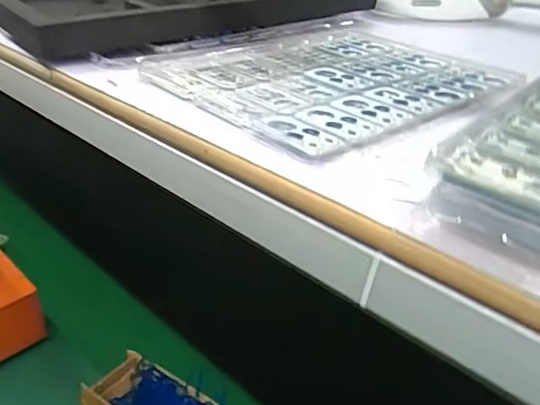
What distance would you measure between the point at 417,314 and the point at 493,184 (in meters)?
0.082

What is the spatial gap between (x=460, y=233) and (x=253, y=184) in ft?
0.439

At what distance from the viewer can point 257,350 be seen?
1225 mm

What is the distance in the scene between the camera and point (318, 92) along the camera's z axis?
1.539ft

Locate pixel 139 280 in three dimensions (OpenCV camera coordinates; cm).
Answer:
(-36.0, 21.6, 138.0)

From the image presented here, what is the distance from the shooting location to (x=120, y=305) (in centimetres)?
85.1

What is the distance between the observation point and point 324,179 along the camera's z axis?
352 mm

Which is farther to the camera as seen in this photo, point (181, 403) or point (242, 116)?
point (181, 403)

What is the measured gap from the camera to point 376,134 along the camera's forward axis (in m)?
0.394

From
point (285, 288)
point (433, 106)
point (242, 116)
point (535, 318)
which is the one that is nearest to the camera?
point (535, 318)

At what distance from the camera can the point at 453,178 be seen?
27.6 centimetres

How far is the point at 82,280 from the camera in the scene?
909mm

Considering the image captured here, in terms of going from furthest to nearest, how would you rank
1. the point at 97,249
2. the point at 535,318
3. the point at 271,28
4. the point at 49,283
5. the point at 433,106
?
the point at 97,249
the point at 49,283
the point at 271,28
the point at 433,106
the point at 535,318

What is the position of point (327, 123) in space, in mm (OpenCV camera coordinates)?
(44, -62, 398)

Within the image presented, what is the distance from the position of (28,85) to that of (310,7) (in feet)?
1.186

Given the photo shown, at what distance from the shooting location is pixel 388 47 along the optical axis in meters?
0.621

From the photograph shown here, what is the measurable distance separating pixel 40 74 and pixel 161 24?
13.4 cm

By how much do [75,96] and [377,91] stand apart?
11.06 inches

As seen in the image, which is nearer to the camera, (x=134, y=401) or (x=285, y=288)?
(x=134, y=401)

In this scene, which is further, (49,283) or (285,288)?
(285,288)

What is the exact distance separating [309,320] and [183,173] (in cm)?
86.3

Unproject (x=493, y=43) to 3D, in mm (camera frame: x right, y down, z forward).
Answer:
(298, -213, 700)

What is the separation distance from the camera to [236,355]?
1.245m
